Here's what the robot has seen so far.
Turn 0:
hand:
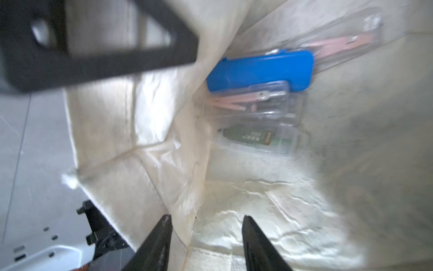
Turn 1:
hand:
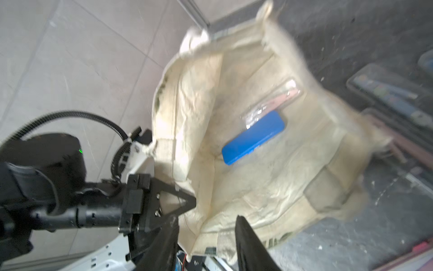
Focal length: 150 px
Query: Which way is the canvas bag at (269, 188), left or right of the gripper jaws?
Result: right
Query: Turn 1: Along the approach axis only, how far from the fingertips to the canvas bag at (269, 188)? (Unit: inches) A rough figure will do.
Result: 5 in
